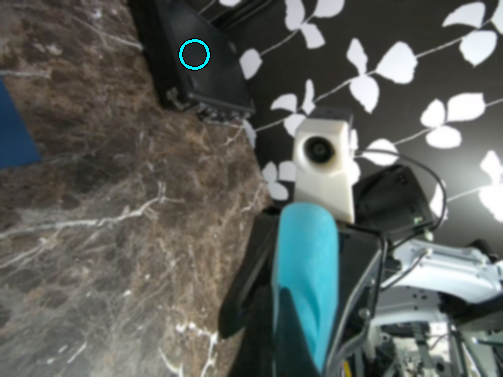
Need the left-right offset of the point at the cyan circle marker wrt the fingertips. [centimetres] left 15.6
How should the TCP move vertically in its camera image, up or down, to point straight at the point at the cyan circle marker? up
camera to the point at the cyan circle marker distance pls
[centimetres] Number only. 42.7
